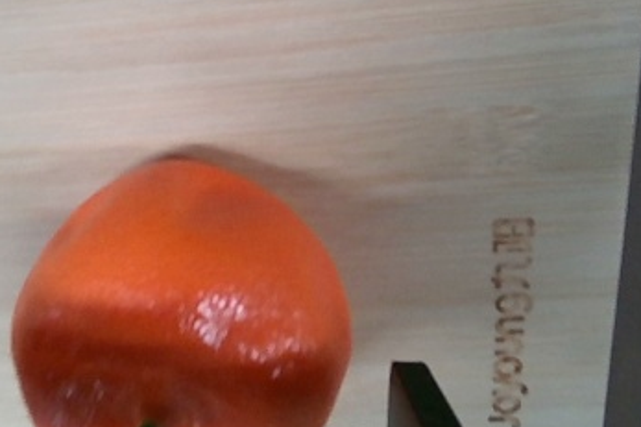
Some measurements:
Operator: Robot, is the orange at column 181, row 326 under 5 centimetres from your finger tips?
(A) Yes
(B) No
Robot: (A) Yes
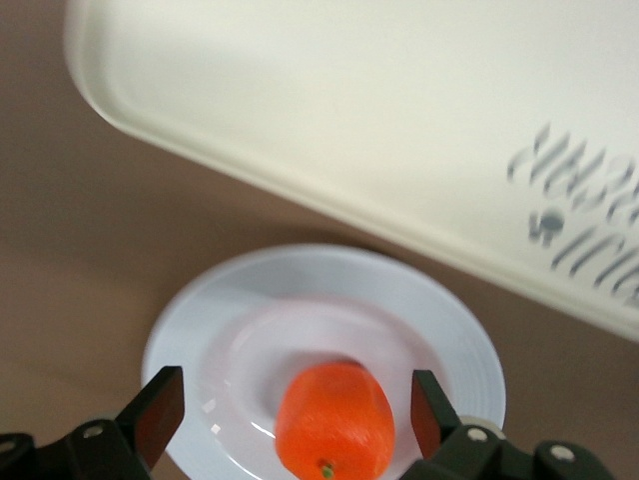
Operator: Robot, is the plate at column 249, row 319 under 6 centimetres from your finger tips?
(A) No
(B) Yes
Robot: (A) No
